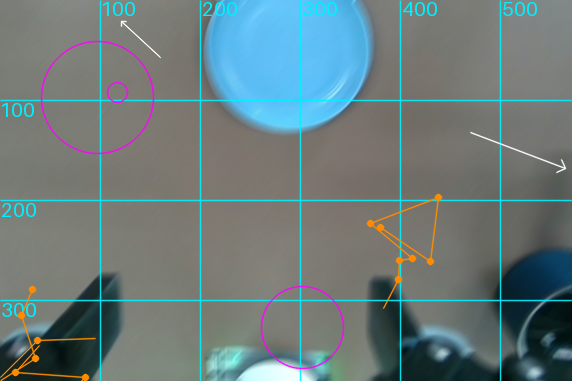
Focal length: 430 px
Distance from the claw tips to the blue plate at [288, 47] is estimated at forty centimetres.
